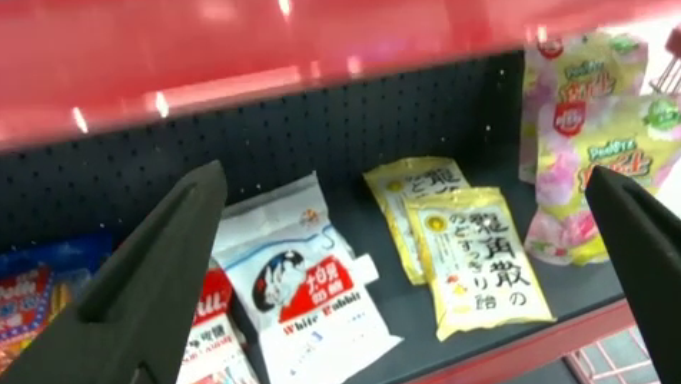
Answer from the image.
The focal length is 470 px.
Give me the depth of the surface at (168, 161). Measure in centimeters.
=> That's 55.3cm.
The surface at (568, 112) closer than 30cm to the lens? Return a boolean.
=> false
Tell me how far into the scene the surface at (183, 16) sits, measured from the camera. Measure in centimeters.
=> Close to 14.9cm.
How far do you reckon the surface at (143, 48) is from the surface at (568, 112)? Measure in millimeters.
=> It's about 423mm.
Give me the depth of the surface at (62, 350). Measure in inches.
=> It's roughly 2.9in from the lens.
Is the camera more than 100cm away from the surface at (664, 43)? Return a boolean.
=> false
